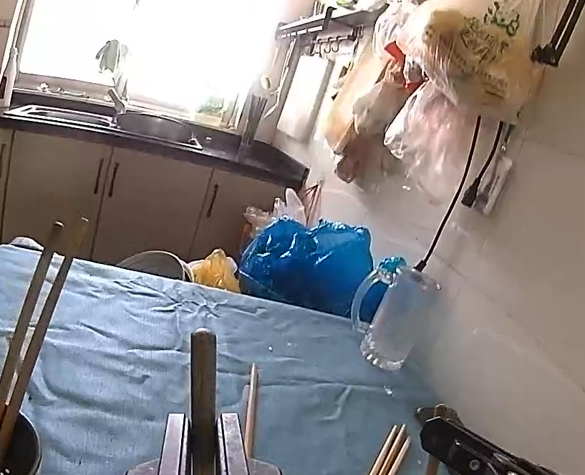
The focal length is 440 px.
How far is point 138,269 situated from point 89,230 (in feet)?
2.08

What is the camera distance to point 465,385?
735 mm

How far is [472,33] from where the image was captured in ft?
2.14

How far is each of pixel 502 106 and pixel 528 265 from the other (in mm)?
278

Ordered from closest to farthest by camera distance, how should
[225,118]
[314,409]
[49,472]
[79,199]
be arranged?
[49,472], [314,409], [79,199], [225,118]

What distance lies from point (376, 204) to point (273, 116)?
981 millimetres

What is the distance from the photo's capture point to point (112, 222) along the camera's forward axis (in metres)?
1.50

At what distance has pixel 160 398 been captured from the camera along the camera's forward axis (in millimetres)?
408

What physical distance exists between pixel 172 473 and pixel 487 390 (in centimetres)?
73.3

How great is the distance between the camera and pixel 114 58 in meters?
1.60

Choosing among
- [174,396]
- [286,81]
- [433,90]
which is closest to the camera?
[174,396]

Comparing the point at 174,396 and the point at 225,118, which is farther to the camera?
the point at 225,118

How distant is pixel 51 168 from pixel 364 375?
127.9 centimetres

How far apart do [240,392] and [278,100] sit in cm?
165.7

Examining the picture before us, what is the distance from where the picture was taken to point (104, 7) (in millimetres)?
1752

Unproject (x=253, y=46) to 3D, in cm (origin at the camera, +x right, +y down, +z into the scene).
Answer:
(-14.3, -91.0, 194.3)

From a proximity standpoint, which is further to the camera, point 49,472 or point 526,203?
point 526,203

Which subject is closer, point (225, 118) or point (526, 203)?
point (526, 203)

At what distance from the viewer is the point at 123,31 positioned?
181.9 cm

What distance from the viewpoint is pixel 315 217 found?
149.3 centimetres

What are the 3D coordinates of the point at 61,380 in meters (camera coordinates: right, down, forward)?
(-0.223, 0.137, 0.370)

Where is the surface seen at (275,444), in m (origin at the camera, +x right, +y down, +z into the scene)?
(-0.012, 0.208, 0.412)

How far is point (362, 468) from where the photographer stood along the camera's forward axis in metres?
0.42
